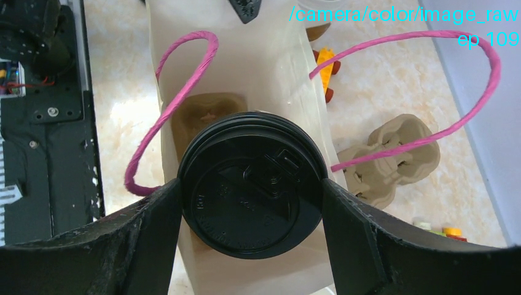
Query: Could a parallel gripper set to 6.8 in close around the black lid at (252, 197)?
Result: yes
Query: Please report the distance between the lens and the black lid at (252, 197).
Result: ~5.4 in
